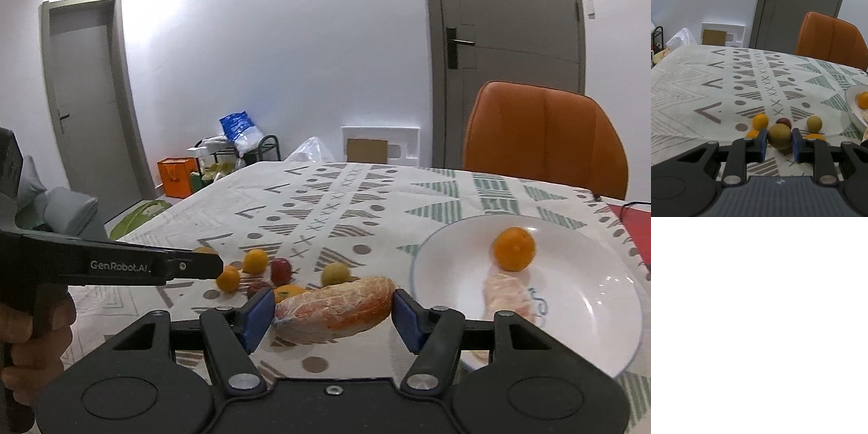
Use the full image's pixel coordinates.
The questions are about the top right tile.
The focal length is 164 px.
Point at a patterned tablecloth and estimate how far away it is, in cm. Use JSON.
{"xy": [672, 100], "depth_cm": 23.0}
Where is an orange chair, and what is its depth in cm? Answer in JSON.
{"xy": [832, 39], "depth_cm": 81.5}
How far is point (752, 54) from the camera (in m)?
0.458
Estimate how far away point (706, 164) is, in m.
0.068
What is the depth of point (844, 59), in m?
0.860
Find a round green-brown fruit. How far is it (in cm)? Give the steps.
Pixel: (779, 136)
Opposite edges: (779, 150), (779, 123)
Size in the image = 150 - 123 = 27 px
True size ≈ 2.5 cm
Depth = focal length × true size / size in the image = 164 × 2.5 / 27 = 15.2 cm
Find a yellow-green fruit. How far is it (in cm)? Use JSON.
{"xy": [814, 124], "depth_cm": 25.1}
